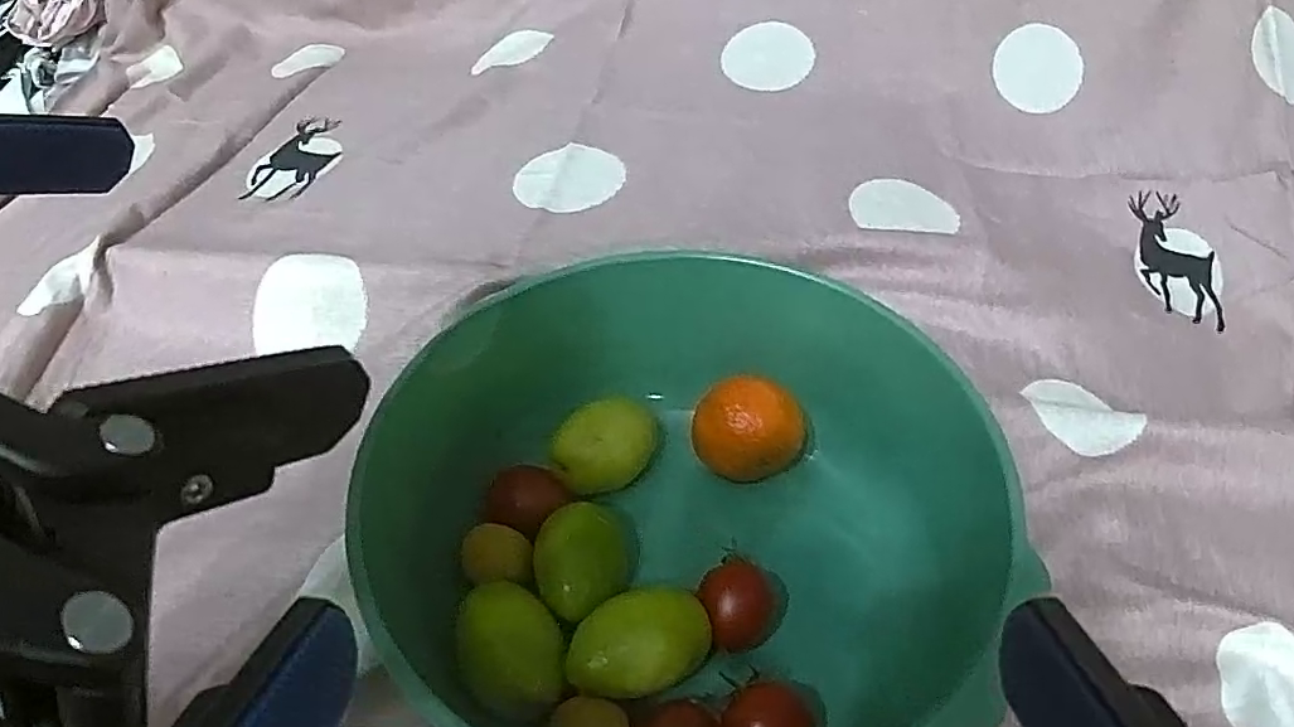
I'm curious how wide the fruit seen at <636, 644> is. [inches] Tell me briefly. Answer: Probably around 1.8 in.
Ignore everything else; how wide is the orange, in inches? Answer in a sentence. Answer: It's about 1.8 in across.
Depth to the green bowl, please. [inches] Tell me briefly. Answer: Somewhere near 11.2 in.
